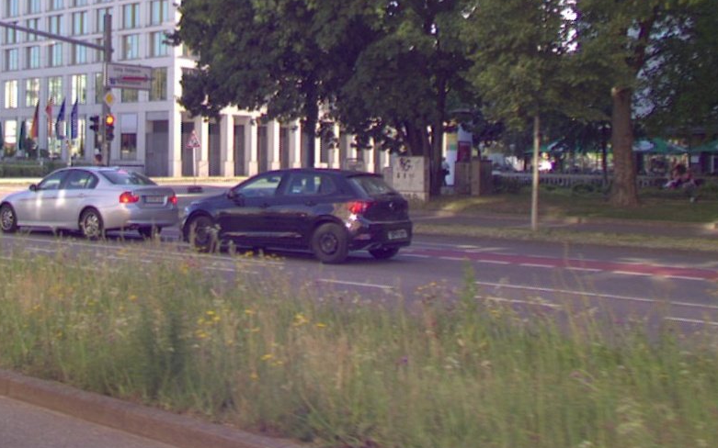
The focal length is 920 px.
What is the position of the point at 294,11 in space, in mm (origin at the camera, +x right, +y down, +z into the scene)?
(-1832, -5967, 26219)

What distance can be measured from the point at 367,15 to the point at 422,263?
12.9m

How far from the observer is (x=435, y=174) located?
102ft

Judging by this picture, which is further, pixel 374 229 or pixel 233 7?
pixel 233 7

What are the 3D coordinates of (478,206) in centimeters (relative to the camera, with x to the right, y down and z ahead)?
(346, -56, 2833)

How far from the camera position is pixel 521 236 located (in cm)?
2076

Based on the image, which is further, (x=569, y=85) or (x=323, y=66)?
(x=323, y=66)

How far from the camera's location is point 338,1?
25.7 meters

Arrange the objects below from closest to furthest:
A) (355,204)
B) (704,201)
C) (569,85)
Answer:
(355,204), (569,85), (704,201)

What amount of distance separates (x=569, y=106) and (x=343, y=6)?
24.5ft

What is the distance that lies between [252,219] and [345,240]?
1698mm

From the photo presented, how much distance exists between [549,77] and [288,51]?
32.9 feet

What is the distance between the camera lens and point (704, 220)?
24.2m

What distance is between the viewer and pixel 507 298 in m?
9.94

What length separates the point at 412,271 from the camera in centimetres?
1285

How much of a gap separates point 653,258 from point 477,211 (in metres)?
10.7

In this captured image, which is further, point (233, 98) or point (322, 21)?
point (233, 98)

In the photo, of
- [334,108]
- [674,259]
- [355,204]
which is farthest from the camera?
[334,108]

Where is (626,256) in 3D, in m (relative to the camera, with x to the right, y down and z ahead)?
(4.54, 0.50, 17.06)

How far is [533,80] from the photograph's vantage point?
20.4 m

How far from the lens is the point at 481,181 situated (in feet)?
112

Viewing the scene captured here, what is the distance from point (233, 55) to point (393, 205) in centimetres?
1634

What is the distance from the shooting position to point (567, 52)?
2048 cm
